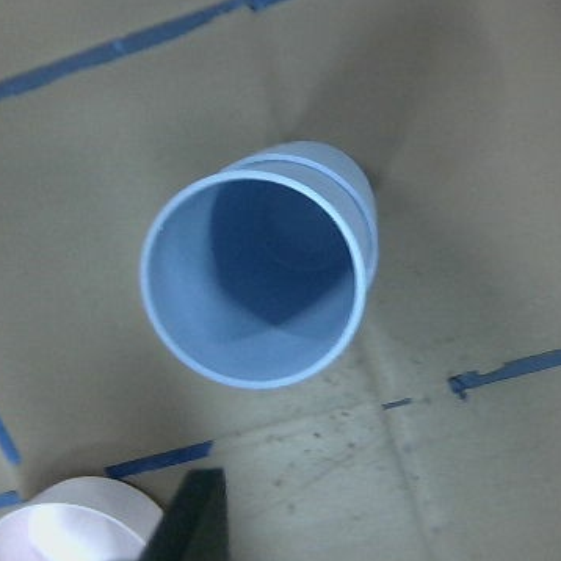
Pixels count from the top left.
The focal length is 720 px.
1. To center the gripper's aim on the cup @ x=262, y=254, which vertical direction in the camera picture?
up
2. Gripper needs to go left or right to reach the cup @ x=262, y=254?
left
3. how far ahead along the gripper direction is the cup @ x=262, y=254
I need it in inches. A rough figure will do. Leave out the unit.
9
